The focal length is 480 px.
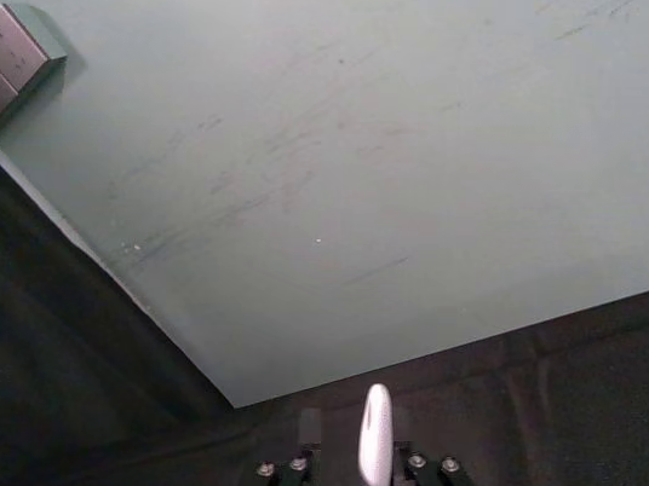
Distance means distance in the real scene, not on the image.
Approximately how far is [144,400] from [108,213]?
0.385m

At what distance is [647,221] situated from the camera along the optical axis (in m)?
0.640

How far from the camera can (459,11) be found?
0.568 metres

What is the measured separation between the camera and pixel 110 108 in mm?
742

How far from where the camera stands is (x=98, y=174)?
81.6cm

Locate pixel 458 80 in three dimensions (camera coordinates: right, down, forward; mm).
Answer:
(170, -207, 606)

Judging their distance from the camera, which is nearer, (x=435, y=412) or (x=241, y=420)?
(x=435, y=412)

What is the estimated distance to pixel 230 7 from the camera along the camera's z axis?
0.624 meters

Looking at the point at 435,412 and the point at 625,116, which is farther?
the point at 625,116

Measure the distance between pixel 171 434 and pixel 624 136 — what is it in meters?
0.678

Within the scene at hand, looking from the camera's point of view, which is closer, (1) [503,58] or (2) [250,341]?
(1) [503,58]

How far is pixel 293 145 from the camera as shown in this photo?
27.67 inches

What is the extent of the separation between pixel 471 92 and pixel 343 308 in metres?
0.411

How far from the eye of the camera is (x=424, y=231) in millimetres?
723

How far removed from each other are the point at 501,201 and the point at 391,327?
0.291m

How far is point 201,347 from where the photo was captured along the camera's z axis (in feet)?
3.210

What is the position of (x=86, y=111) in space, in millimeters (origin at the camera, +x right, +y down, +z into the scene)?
(-380, -210, 757)

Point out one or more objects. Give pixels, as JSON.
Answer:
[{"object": "spoon handle", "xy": [375, 439]}]
